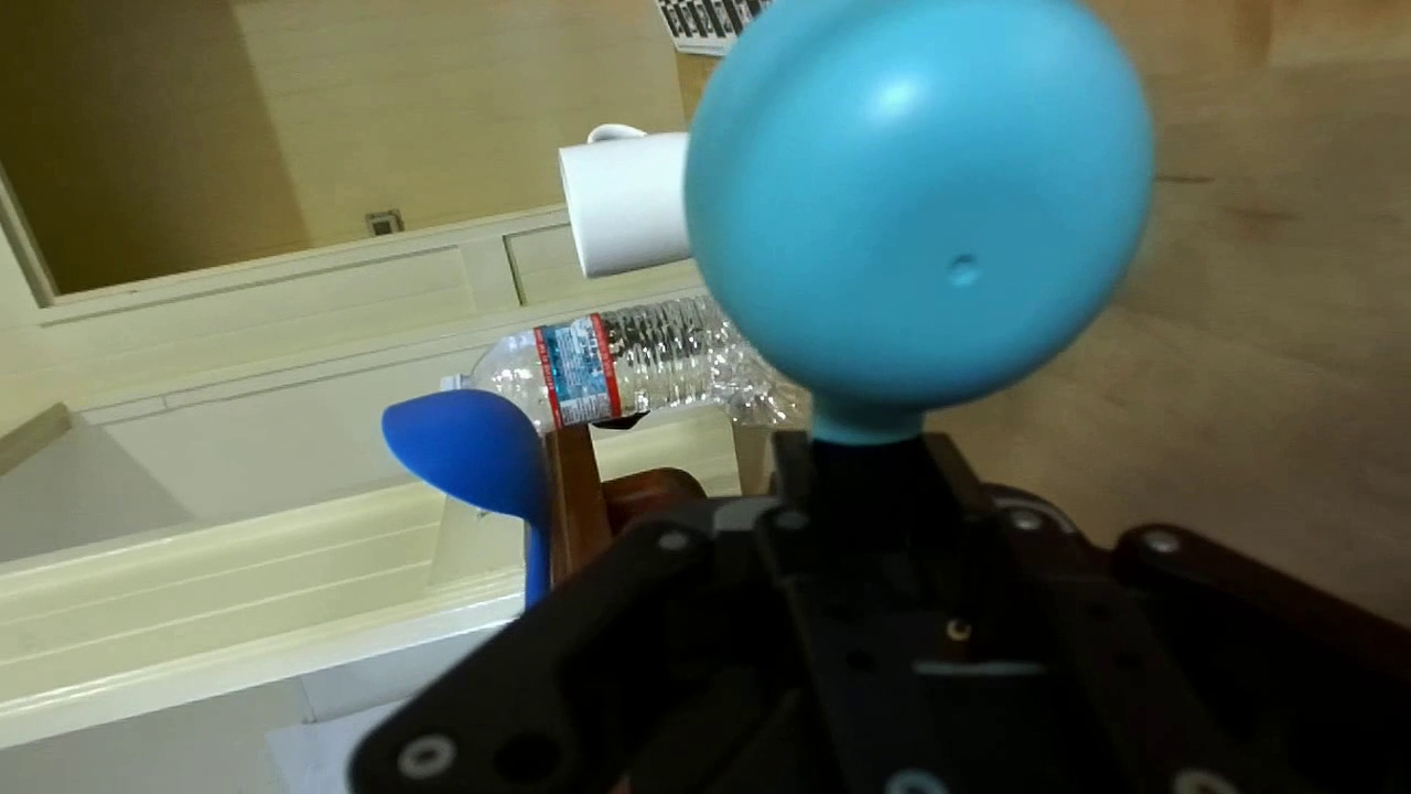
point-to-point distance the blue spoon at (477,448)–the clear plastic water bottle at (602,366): 16.9 centimeters.
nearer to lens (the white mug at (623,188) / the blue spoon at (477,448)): The blue spoon.
